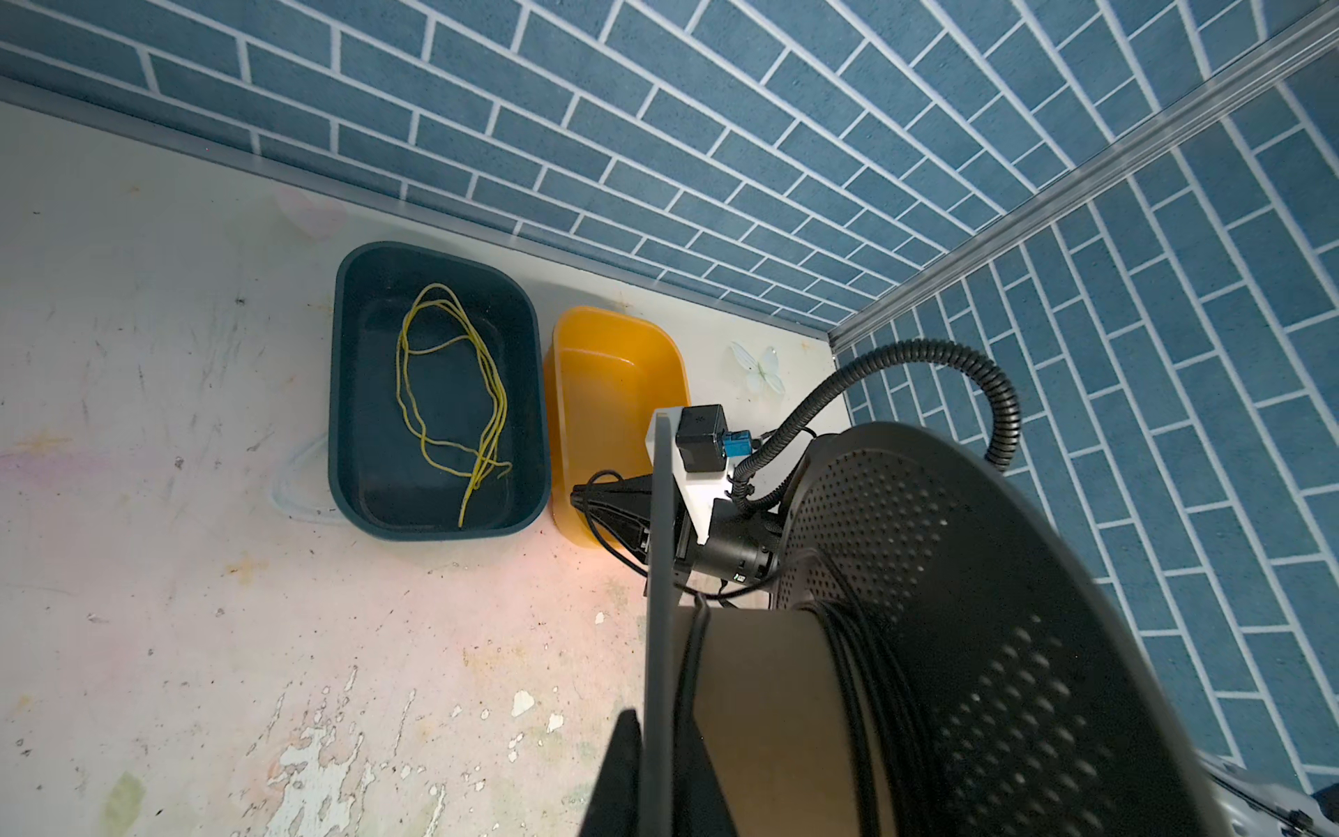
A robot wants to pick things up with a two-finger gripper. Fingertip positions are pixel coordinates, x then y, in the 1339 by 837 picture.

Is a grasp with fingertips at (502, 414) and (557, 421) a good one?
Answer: No

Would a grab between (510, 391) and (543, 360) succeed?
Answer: No

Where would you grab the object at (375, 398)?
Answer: [[317, 405], [434, 413]]

